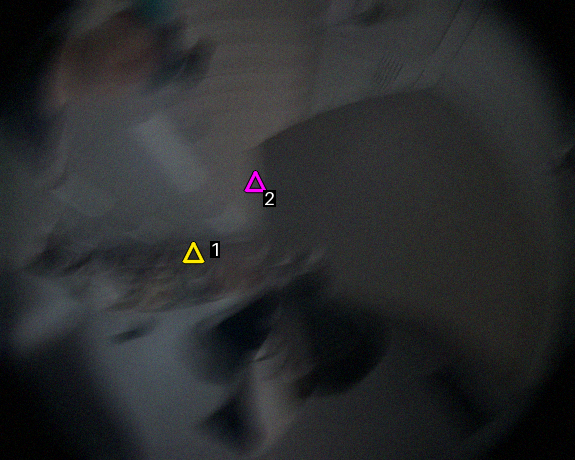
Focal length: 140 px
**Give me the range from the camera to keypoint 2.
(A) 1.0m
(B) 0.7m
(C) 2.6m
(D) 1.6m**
C

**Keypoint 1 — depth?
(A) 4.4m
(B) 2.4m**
A

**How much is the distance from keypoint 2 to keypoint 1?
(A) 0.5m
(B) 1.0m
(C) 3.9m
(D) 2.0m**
C

